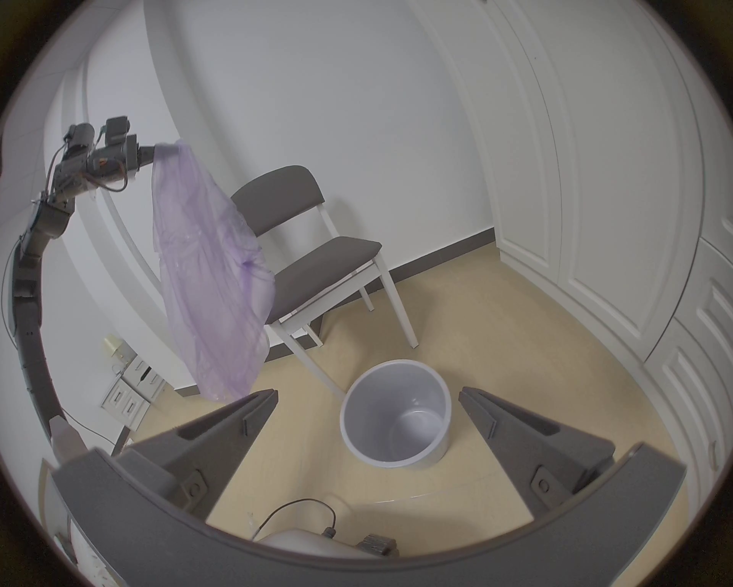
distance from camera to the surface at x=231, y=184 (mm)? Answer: About 757 millimeters.
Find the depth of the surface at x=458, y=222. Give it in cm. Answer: About 100.7 centimeters.
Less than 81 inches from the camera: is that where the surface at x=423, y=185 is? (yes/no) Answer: Yes.
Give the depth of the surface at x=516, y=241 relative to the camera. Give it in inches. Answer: About 27.3 inches.
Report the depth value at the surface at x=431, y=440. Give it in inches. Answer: About 17.6 inches.
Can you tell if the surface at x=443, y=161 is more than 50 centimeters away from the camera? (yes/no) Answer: Yes.
